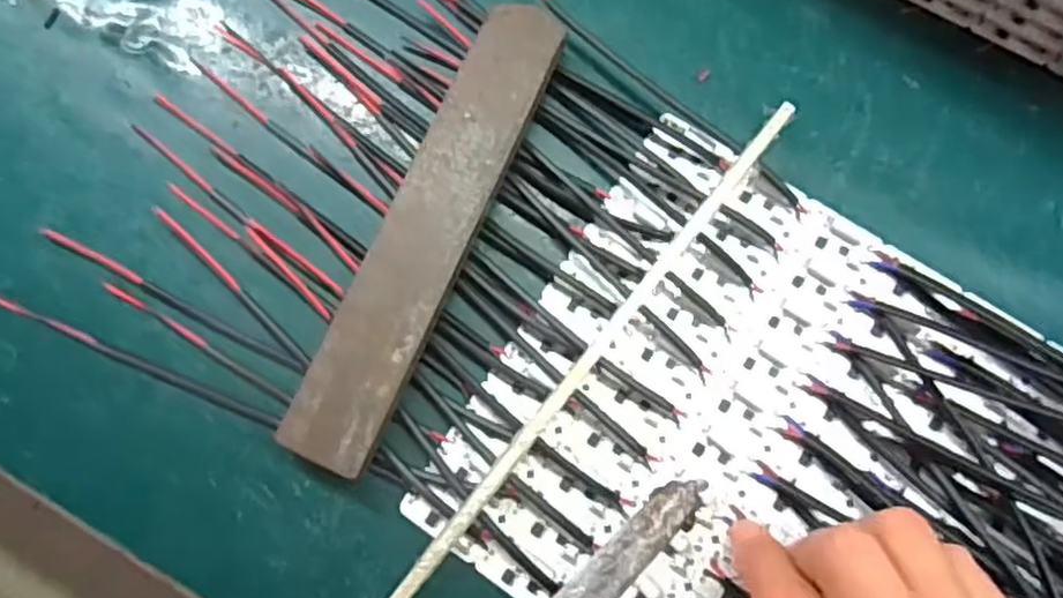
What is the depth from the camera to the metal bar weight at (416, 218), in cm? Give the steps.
Edge pixels: (542, 8), (311, 464)
Actual size parallel to the image plane ≈ 20.8 cm
Size in pixels = √((542 − 311)² + (464 − 8)²) = 511 px
Focal length ≈ 790 px
Distance from the camera = focal length × actual size ÷ size in pixels = 790 × 20.8 ÷ 511 = 32.2 cm
